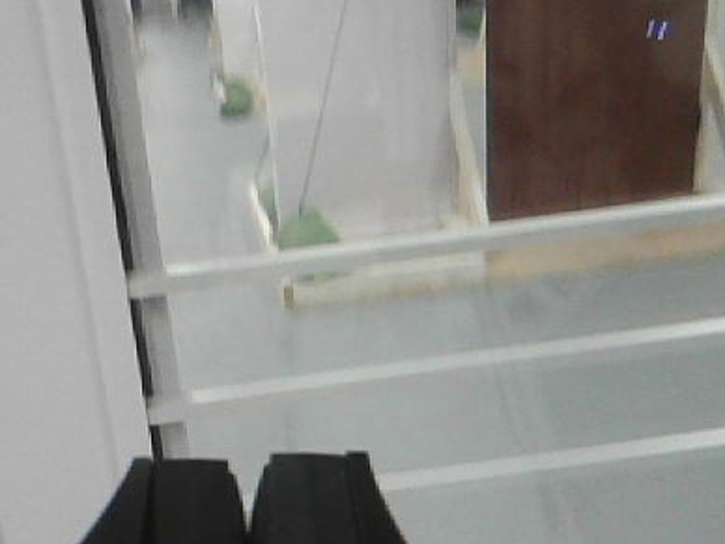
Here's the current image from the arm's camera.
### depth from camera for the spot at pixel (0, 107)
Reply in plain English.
The distance from the camera to the spot at pixel (0, 107) comes out to 37.5 cm.

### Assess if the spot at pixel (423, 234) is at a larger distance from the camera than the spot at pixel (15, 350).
yes

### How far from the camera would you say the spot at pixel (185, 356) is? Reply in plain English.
From the look of it, the spot at pixel (185, 356) is 43.6 cm from the camera.

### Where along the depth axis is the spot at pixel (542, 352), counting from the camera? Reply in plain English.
From the look of it, the spot at pixel (542, 352) is 46.8 cm from the camera.

